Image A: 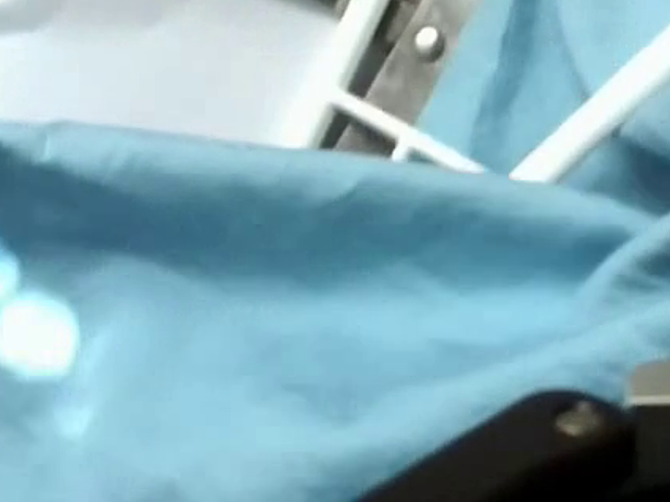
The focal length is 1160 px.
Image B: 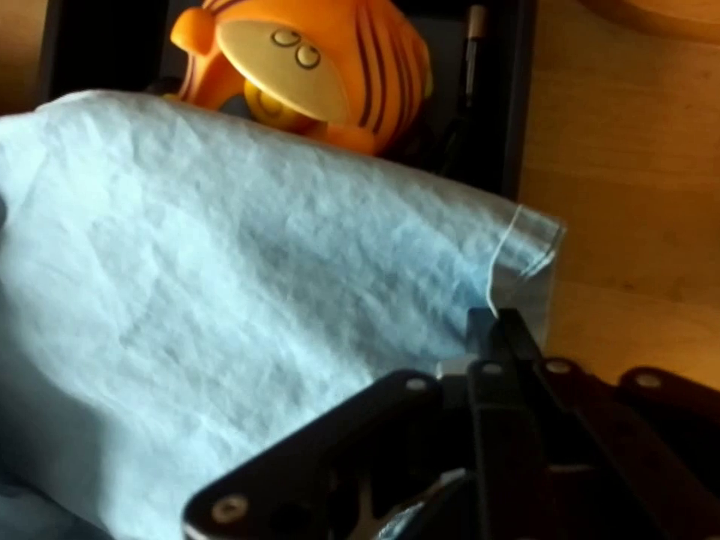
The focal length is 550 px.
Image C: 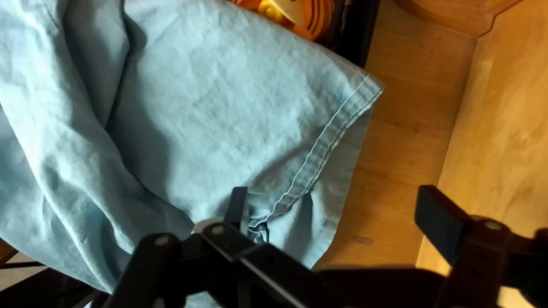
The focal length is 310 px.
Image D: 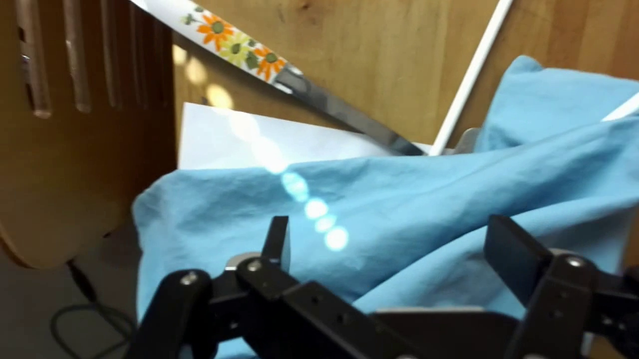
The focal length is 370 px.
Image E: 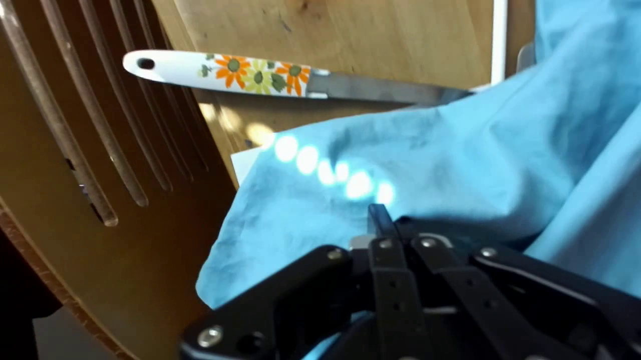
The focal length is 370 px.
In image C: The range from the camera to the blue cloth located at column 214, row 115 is 22.8 cm.
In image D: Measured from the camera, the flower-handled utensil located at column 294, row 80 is 25.2 cm away.
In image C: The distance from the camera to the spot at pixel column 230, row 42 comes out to 21.3 cm.
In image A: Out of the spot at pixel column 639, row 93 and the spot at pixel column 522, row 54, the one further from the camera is the spot at pixel column 522, row 54.
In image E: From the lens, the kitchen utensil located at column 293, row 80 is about 23.0 cm away.
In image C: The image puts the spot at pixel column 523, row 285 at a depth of 11.5 cm.
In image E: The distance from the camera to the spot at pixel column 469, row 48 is 25.3 cm.
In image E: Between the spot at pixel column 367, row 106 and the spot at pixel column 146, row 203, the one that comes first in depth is the spot at pixel column 367, row 106.
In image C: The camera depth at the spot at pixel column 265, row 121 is 22.4 cm.
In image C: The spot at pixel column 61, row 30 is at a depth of 20.3 cm.
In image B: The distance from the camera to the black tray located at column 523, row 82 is 18.0 cm.
